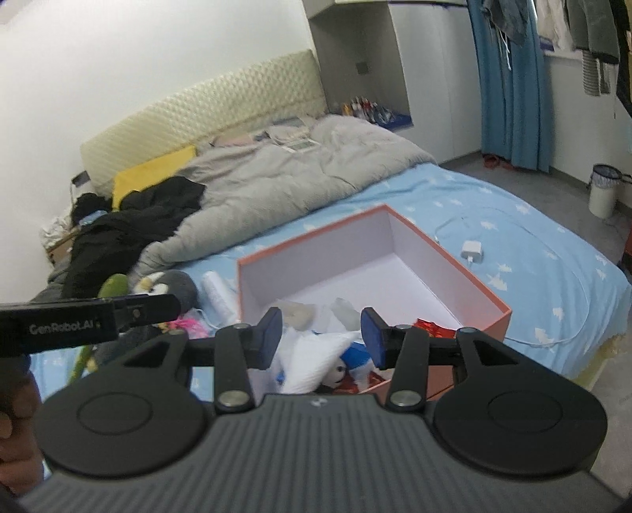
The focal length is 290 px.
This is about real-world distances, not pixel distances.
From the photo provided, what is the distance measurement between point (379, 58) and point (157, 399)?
221.5cm

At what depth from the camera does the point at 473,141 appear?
2.065 metres

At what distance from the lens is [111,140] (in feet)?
5.159

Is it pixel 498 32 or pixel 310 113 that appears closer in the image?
pixel 498 32

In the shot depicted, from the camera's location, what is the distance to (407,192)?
2.643 feet

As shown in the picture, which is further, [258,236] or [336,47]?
[336,47]

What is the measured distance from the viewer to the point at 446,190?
0.770 m

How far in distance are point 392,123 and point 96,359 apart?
6.399 ft

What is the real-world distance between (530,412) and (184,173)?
1.291 metres

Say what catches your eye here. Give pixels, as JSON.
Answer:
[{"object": "blue packet", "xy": [357, 351]}]

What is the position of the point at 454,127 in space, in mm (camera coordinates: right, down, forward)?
(1009, -893, 1933)

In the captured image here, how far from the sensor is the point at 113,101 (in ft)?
4.953

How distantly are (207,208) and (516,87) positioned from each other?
2079 mm

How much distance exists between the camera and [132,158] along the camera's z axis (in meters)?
1.676

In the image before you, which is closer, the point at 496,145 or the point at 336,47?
the point at 336,47

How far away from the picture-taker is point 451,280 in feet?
1.306

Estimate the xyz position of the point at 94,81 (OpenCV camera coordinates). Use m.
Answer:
(-1.628, -1.175, 1.372)

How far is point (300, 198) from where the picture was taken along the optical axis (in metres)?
0.800
